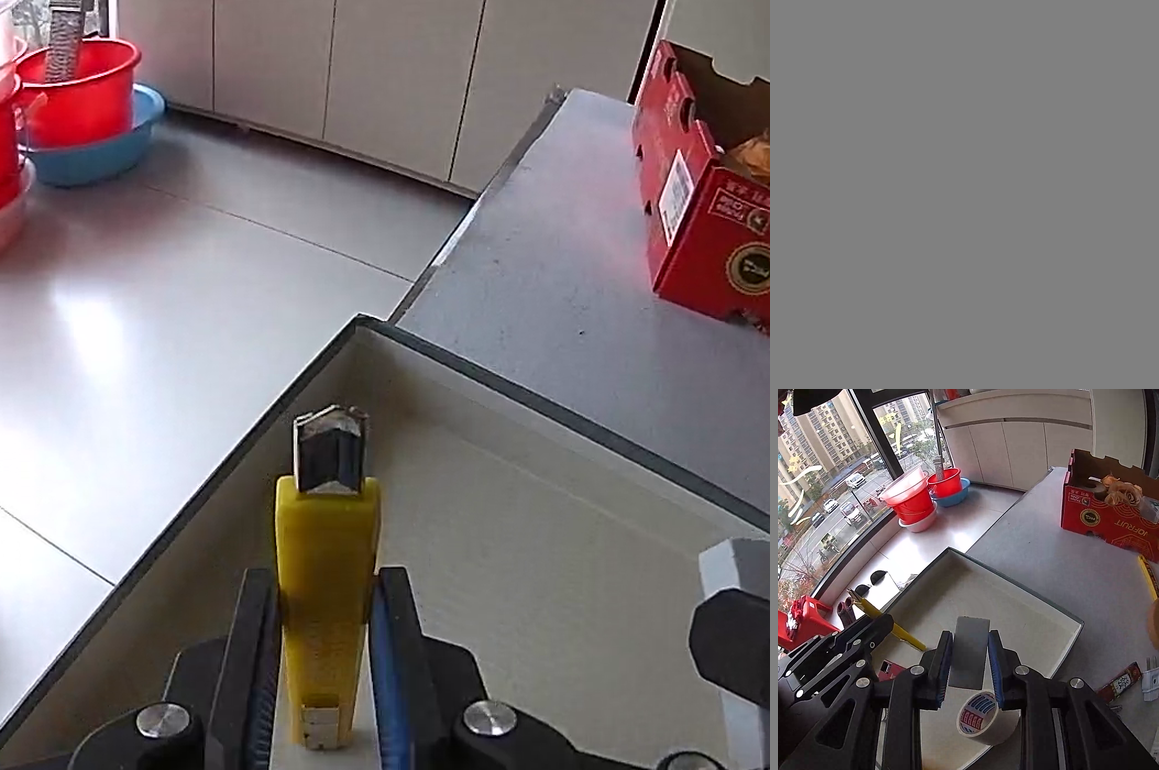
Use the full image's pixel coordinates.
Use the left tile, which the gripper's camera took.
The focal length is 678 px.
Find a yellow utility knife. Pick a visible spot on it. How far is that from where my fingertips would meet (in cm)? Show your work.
Where the fingertips would meet: pixel (319, 597), depth ≈ 13.1 cm
Yellow utility knife: pixel (324, 573), depth ≈ 10.7 cm
Ahead = object depth - fingertip depth = 10.7 - 13.1 = -2.4 cm
Right of the fingertips ≈ 0.1 cm
Down from the fingertips ≈ -1.0 cm
Straight-line distance = √(ahead² + right² + down²) = √((-2.4)² + 0.1² + (-1.0)²) = 2.6 cm
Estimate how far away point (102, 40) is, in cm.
127.9
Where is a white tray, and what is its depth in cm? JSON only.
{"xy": [569, 551], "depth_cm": 22.6}
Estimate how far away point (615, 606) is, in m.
0.213
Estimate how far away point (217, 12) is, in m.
1.239
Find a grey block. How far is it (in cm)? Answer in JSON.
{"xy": [741, 573], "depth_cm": 11.9}
